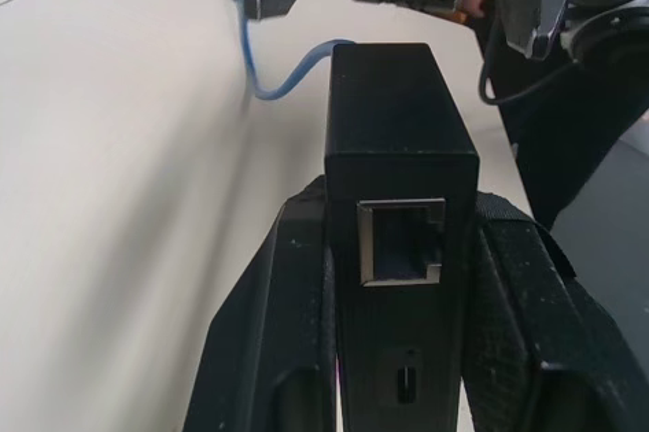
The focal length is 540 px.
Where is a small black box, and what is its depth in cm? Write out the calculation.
Position in the image: (402, 161)
Edges: (329, 243), (469, 243)
Size in the image = 469 - 329 = 140 px
Actual size ≈ 1.9 cm
Distance = focal length × actual size / size in the image = 540 × 1.9 / 140 = 7.3 cm
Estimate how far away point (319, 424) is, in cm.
6.0
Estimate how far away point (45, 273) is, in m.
0.211
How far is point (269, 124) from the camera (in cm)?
34.0
